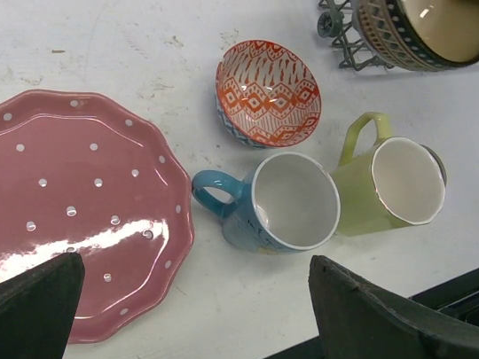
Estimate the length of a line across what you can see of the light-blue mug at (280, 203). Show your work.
Physical size ≈ 10.6 cm
Opposite edges: (220, 218), (337, 191)
Size in pixels = sqrt((337 - 220)^2 + (218 - 191)^2) = 120 px
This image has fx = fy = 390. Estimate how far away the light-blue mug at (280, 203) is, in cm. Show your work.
Distance from the camera = focal length * physical size / size in pixels = 390 * 10.6 / 120 = 34.5 cm
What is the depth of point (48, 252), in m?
0.288
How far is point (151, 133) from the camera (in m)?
0.316
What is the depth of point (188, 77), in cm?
41.9
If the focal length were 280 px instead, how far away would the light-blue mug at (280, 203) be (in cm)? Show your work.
Distance from the camera = focal length * physical size / size in pixels = 280 * 10.6 / 120 = 24.7 cm
